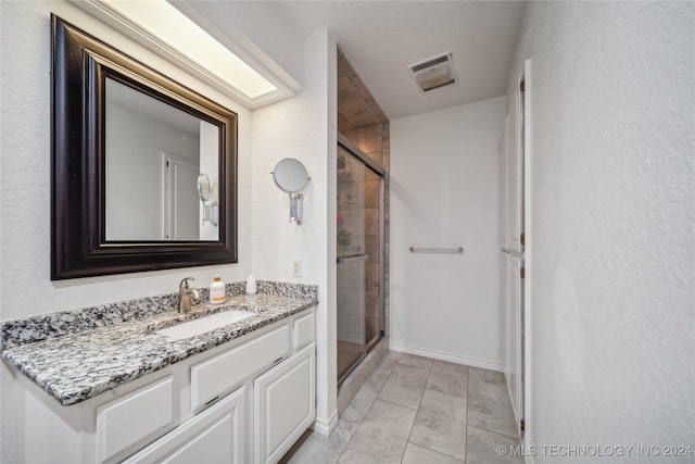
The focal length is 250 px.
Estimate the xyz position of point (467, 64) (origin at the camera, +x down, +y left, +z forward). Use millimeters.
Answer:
(-1270, -911, 1881)

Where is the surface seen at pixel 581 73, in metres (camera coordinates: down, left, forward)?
(-0.45, -0.67, 0.71)

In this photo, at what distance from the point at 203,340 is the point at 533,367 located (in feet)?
4.96

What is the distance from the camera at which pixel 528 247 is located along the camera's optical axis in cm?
128

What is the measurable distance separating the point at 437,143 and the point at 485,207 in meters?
0.80

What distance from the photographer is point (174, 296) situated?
1297mm

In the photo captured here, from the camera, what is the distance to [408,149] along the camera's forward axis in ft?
8.75

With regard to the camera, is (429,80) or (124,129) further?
(429,80)

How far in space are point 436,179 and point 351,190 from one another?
3.21ft

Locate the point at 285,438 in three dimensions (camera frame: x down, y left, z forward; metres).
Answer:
(1.07, 0.32, 1.28)

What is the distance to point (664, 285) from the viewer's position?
1.30 ft

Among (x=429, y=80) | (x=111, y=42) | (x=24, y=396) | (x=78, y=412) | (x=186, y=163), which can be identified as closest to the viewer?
(x=78, y=412)

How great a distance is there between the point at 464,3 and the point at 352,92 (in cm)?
101

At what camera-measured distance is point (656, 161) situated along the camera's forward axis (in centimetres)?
42

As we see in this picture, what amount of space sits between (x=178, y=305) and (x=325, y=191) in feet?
3.28

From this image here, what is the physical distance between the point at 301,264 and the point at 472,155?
1949 millimetres

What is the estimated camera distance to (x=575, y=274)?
748 mm

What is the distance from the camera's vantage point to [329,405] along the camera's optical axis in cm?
155

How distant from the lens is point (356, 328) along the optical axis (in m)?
2.27

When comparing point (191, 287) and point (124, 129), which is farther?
point (191, 287)

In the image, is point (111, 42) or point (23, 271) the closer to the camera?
point (23, 271)

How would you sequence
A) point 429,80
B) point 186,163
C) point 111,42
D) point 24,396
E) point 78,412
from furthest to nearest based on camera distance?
point 429,80
point 186,163
point 111,42
point 24,396
point 78,412

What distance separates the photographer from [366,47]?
1727mm
